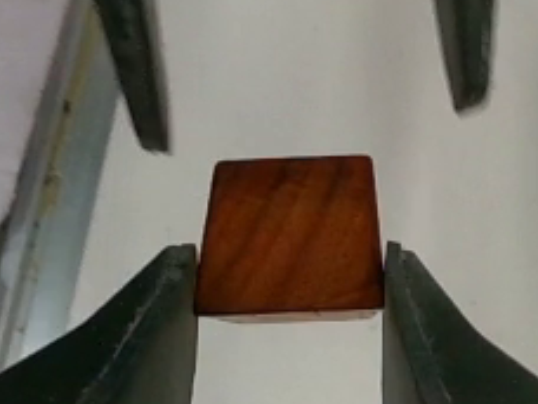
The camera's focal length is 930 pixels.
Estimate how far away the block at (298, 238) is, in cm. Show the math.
Real span ~ 2.9 cm
Edge pixels: (203, 242), (378, 235)
Span in the image = sqrt((378 - 203)**2 + (242 - 235)**2) = 175 px
Depth = focal length * real span / span in the image = 930 * 2.9 / 175 = 15.4 cm
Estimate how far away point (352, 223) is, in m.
0.157
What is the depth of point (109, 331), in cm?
10.5
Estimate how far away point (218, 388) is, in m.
0.400
